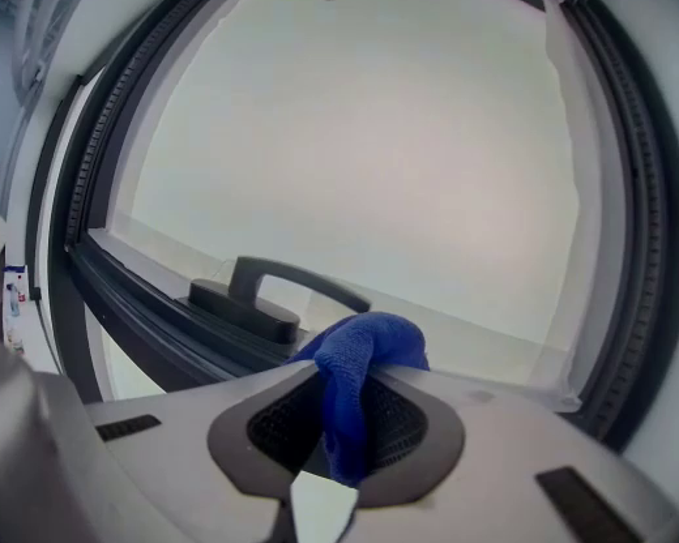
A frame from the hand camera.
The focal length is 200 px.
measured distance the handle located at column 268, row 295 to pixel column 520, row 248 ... 26.0 centimeters
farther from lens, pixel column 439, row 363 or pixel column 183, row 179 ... pixel column 183, row 179
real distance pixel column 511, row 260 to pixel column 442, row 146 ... 13.0 centimeters
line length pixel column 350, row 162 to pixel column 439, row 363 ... 21.5 centimeters
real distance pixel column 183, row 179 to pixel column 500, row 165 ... 37.6 centimeters
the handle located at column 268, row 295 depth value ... 19.6 centimeters
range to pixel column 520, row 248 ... 15.4 centimeters
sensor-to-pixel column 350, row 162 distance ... 17.4 centimeters
